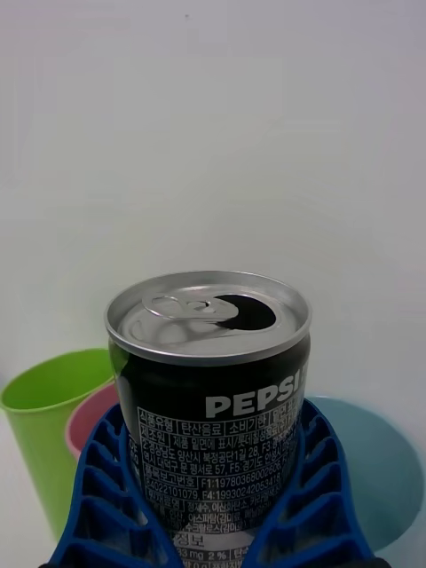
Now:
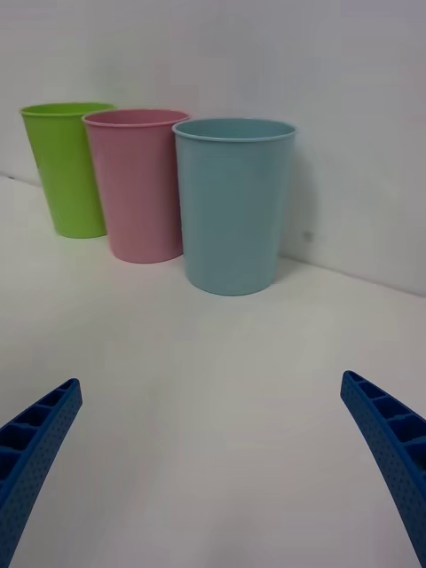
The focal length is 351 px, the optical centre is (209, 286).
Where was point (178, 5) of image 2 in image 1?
[183, 252]
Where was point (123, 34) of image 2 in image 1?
[121, 280]
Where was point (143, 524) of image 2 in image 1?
out of view
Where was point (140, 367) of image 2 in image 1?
out of view
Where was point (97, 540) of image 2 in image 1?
out of view
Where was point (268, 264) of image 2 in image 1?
out of view
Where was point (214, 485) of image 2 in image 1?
out of view
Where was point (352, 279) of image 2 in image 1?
out of view
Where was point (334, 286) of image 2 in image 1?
out of view
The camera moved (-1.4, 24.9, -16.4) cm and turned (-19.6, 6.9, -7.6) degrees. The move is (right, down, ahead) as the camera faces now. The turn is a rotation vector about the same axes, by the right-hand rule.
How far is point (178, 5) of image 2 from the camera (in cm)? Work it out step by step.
In image 1: (183, 252)
Lens distortion: too large to triangulate
Estimated depth ≈ 51.8 cm
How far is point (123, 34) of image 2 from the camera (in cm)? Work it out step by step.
In image 1: (121, 280)
Lens distortion: too large to triangulate
Estimated depth ≈ 58.8 cm
